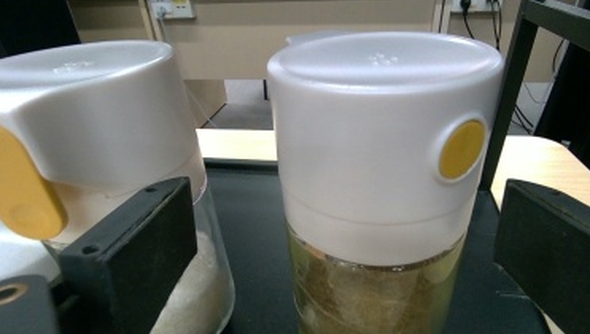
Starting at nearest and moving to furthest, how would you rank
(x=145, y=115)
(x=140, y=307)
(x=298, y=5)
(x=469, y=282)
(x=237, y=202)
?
(x=140, y=307), (x=145, y=115), (x=469, y=282), (x=237, y=202), (x=298, y=5)

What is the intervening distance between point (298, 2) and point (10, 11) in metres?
0.91

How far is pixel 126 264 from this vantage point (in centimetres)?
6.5

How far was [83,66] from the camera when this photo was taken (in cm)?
10.1

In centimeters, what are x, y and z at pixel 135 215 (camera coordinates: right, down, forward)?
(-3.3, 1.0, 7.3)

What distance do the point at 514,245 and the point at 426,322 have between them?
40 millimetres

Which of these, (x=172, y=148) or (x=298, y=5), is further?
(x=298, y=5)

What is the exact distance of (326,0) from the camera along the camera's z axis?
1323mm

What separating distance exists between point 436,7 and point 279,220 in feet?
4.34

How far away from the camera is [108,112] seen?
0.299ft

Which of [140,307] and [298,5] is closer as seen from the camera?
[140,307]

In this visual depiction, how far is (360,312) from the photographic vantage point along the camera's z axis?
103 millimetres

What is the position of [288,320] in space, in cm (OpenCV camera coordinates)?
(-0.3, 7.6, 17.1)

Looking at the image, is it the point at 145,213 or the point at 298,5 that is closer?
the point at 145,213

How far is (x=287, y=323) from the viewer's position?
0.557 feet

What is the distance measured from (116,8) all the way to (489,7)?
1.48 m

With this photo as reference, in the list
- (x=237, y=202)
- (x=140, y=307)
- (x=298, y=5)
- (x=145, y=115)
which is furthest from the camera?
(x=298, y=5)

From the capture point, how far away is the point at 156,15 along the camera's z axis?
4.786 feet

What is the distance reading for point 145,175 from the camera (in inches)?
3.88

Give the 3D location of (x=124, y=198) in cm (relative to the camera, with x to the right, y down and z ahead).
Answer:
(-4.7, 0.9, 9.8)

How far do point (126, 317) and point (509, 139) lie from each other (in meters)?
0.37

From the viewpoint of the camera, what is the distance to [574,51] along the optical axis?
0.96 metres
